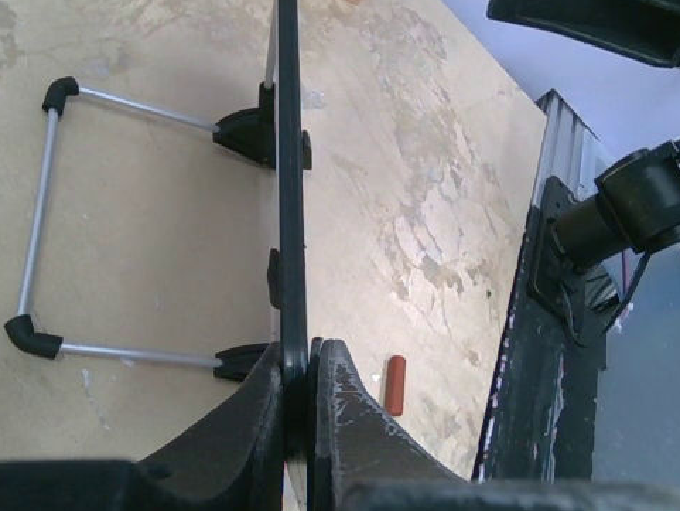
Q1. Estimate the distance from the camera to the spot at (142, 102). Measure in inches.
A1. 14.8 in

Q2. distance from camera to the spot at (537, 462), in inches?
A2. 17.8 in

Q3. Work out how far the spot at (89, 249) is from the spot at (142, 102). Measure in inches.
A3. 4.4 in

